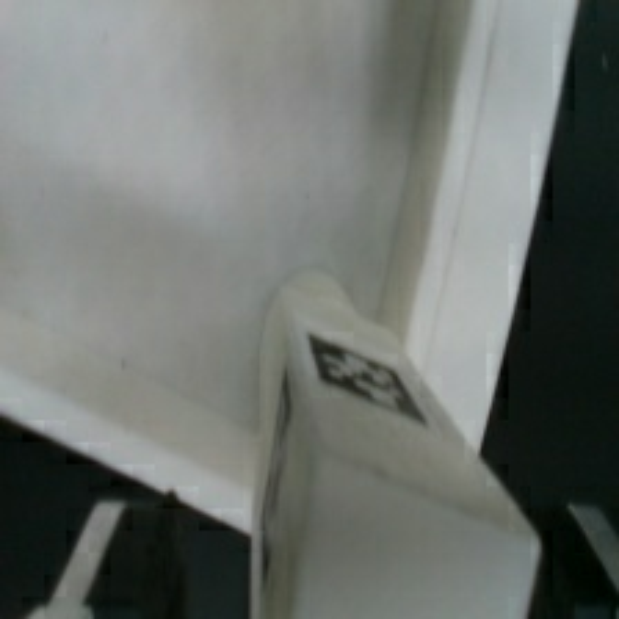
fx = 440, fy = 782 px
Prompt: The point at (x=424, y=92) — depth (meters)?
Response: 0.139

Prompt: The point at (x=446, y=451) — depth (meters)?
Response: 0.068

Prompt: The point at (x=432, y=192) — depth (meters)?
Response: 0.119

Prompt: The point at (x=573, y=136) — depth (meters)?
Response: 0.148

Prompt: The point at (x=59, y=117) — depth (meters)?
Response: 0.126

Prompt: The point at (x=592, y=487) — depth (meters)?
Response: 0.165

